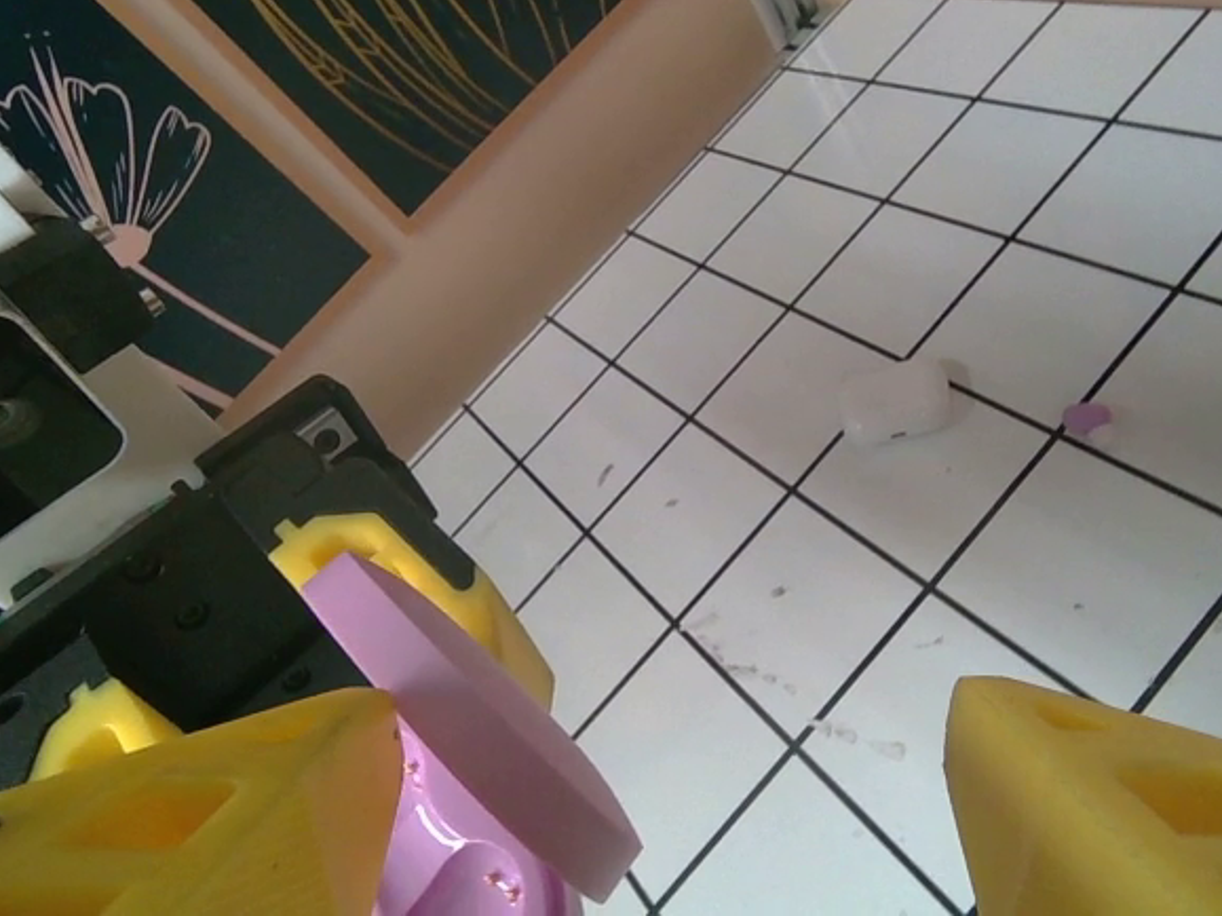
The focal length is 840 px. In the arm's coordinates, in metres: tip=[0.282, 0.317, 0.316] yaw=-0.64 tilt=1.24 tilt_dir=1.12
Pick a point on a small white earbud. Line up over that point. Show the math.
Small white earbud: pixel (895, 406)
Where the gripper would land: below the picture
Error right in the picture ~ -0.005 m
Error up in the picture ~ 0.267 m
Picture right, in the arm's axes = (cos(yaw), sin(yaw)) = (cos(-0.64), sin(-0.64)) = (0.802, -0.597)
Picture up, in the arm's axes = (-sin(yaw), cos(yaw)) = (0.597, 0.802)
Move = error right * picture right + error up * picture up = -0.005 * (0.802, -0.597) + 0.267 * (0.597, 0.802) = (0.155, 0.217) m
Target = tip + move = (0.282, 0.317) + (0.155, 0.217) = (0.437, 0.534) m
Length of the move = sqrt(0.155**2 + 0.217**2) = 0.267 m
Lined up before moving (within 0.02 m)? 0.267 >= 0.02, so no
